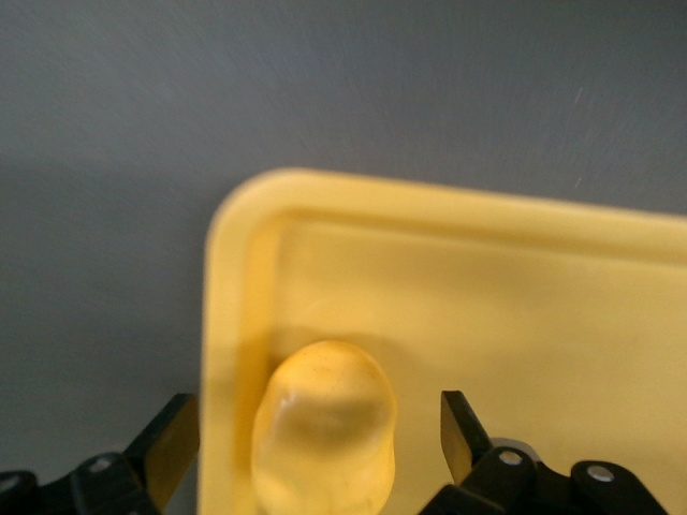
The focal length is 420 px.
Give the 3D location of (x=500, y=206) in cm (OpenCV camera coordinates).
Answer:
(6.2, -2.2, 16.7)

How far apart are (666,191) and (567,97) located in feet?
0.218

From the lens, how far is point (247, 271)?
17.5 cm

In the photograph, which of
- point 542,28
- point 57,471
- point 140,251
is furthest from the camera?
point 57,471

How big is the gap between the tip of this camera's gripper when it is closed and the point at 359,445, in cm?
1.9

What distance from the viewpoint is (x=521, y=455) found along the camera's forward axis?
10.4cm

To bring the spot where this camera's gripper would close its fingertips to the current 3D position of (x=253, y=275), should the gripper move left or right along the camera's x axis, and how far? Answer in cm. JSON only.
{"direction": "left", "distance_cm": 3.0}

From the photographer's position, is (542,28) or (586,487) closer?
(586,487)

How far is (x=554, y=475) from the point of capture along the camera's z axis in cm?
10.5

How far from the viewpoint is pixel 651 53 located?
0.178 meters

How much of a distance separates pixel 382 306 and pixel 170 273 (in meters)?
0.103

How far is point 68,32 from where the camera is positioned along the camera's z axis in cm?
17.3

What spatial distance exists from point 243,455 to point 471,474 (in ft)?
0.451

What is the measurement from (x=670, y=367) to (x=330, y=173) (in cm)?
19.8

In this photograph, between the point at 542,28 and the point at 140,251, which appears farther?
the point at 140,251

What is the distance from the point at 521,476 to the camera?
0.321 ft

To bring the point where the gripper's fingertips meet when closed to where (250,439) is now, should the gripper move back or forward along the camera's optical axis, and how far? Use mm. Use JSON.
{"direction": "forward", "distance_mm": 38}

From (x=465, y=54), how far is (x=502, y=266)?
0.315ft

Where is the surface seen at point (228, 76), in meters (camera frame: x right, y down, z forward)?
(-0.051, -0.080, 0.178)

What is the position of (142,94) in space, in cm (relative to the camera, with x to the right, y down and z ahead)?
(-8.9, -7.3, 17.9)

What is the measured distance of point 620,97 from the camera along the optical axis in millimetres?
182

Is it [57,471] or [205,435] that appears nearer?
[205,435]

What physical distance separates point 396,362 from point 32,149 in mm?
195

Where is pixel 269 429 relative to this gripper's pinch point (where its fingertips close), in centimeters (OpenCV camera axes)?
(-2.1, 0.6, 0.5)

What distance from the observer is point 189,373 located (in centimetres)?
21.4

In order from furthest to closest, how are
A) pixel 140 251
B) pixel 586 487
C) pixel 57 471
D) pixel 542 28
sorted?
pixel 57 471
pixel 140 251
pixel 542 28
pixel 586 487

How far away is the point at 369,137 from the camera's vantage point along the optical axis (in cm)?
18.5
